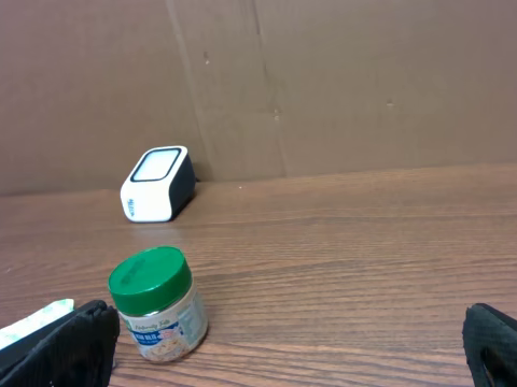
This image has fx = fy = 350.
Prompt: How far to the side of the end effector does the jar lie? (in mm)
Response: 116 mm to the left.

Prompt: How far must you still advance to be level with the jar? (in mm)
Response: 148 mm.

